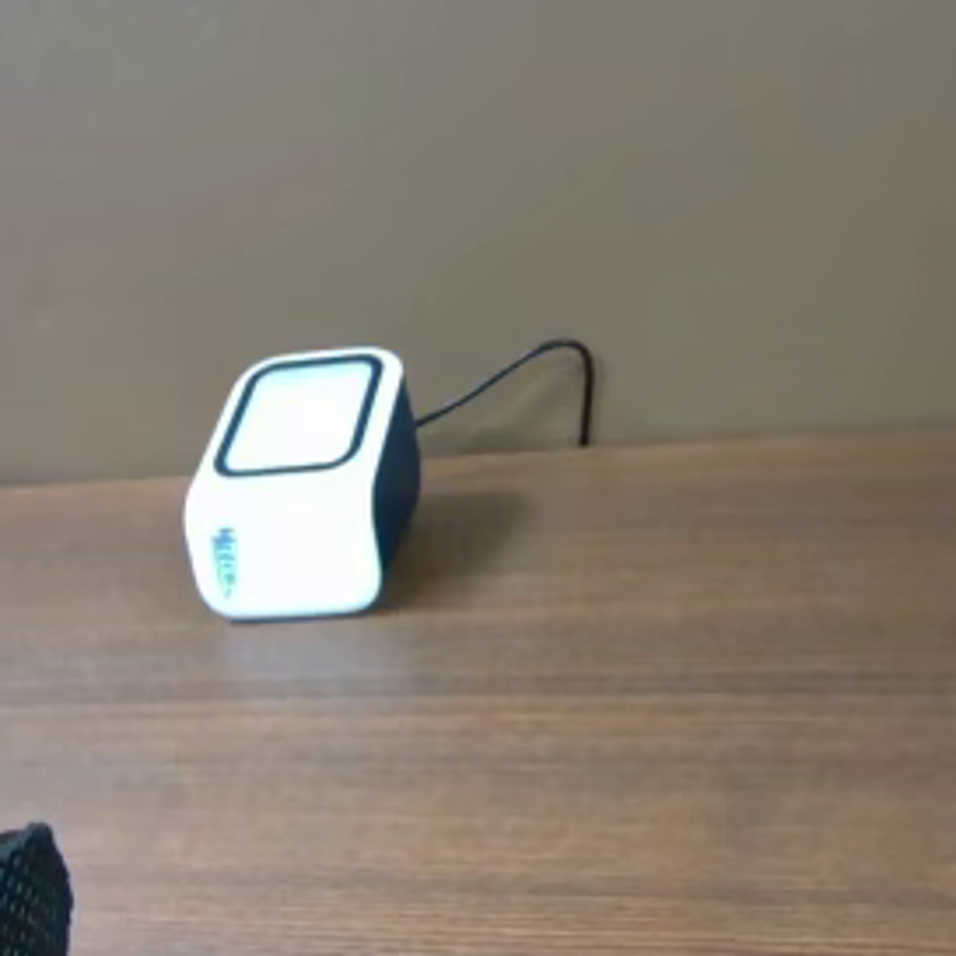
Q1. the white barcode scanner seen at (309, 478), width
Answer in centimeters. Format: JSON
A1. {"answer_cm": 10.3}

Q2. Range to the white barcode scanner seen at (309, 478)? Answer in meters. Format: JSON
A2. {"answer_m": 0.504}

